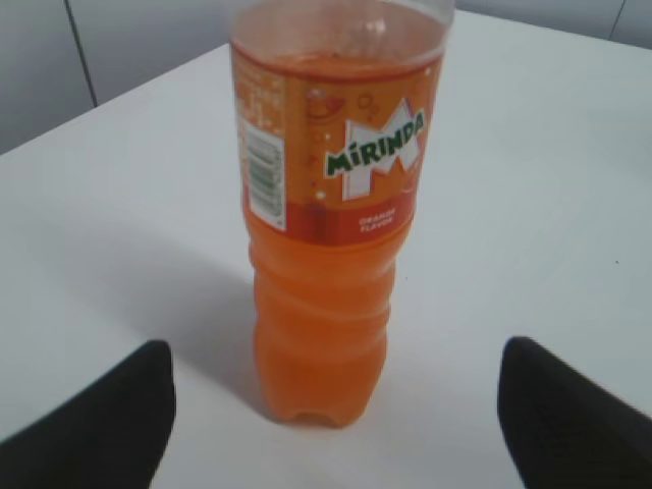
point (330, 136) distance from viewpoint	0.125 metres
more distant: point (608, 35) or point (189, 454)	Point (608, 35)
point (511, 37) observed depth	0.589 metres
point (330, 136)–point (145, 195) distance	0.237 metres
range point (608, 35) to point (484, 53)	0.213 metres
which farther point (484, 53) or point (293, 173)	Point (484, 53)
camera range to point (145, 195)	0.330 metres
